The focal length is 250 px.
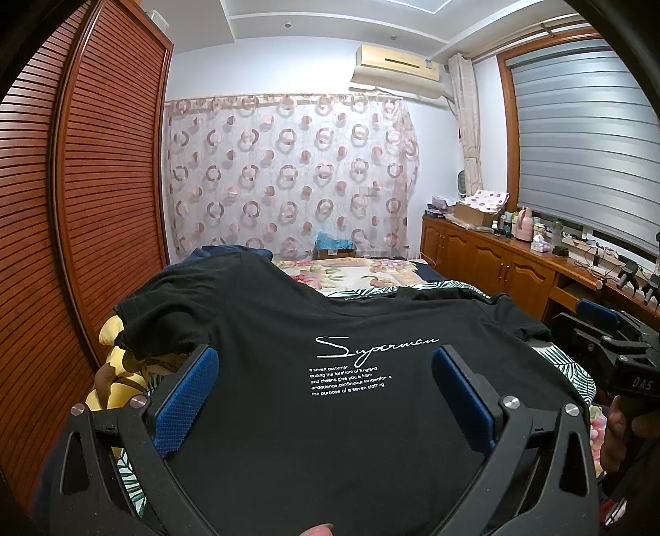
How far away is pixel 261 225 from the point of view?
203.9 centimetres

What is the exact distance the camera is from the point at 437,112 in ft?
5.96

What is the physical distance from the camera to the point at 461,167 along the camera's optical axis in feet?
6.58

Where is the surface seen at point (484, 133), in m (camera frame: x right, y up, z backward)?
(1.374, 1.232, -1.585)

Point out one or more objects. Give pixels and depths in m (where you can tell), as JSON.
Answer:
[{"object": "dotted curtain", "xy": [289, 182], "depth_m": 1.952}, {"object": "black T-shirt", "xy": [330, 412], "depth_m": 0.240}, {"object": "brown slatted wardrobe", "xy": [83, 215]}, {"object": "bed", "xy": [351, 276], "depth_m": 1.323}]

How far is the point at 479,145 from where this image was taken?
1668 mm

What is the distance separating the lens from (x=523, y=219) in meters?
1.27

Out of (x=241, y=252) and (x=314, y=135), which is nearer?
(x=241, y=252)

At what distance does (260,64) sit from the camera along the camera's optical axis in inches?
60.78

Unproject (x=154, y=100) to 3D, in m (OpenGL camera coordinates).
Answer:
(-0.807, 0.856, -0.798)

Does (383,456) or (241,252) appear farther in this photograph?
(241,252)

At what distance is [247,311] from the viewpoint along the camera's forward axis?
33.9 cm

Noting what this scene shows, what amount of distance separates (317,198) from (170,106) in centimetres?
160.6

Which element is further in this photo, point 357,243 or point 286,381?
point 357,243

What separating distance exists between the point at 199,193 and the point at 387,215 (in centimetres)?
160.7

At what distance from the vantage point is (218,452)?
0.18m

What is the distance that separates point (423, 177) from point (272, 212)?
4.479 feet

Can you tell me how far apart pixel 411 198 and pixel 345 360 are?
82.46 inches
